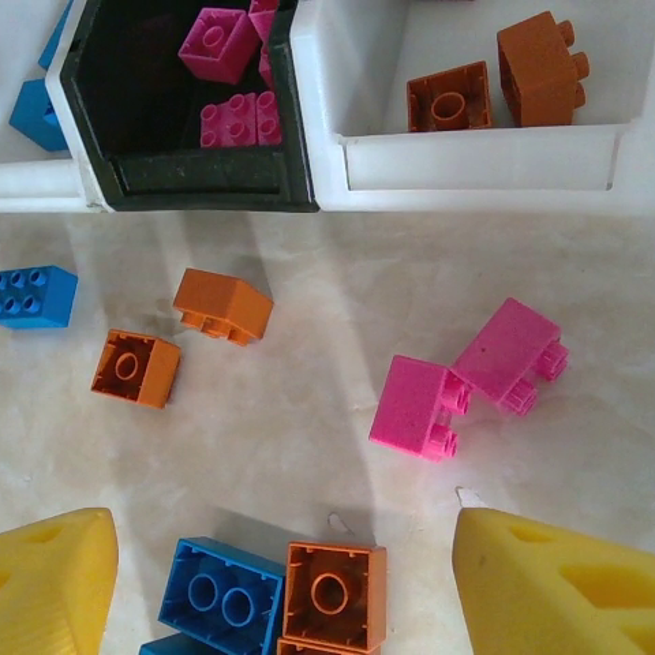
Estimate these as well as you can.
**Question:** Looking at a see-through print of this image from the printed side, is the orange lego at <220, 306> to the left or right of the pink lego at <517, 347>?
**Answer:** Left.

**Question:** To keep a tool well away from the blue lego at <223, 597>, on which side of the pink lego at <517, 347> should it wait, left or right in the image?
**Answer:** Right.

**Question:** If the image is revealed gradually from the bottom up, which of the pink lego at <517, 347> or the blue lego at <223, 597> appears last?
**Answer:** The pink lego.

